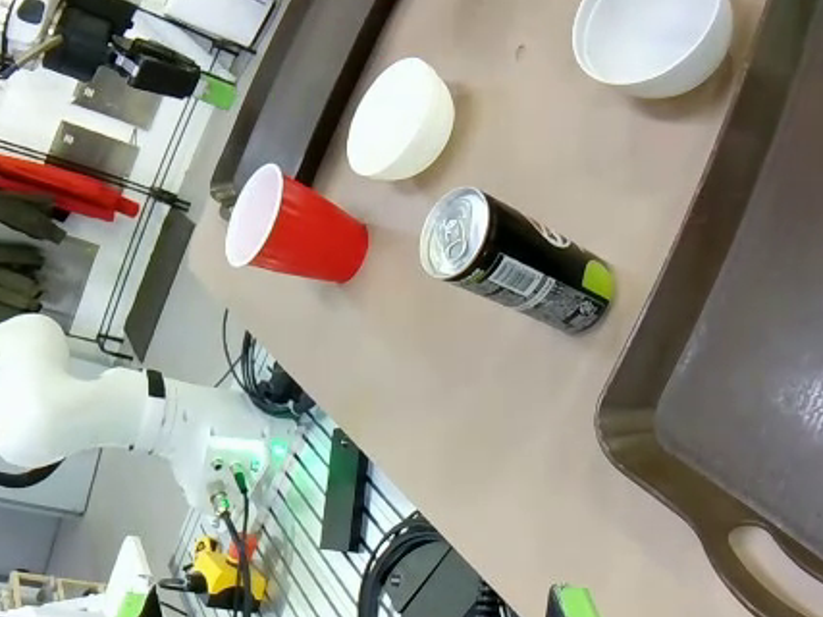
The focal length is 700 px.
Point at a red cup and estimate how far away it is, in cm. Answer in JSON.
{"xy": [284, 228], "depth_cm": 56.3}
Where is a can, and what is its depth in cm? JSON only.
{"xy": [480, 247], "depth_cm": 33.8}
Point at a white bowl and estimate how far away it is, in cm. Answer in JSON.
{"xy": [652, 26], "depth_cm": 39.0}
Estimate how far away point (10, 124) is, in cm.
304.3
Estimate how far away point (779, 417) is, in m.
0.294
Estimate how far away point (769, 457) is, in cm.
29.5
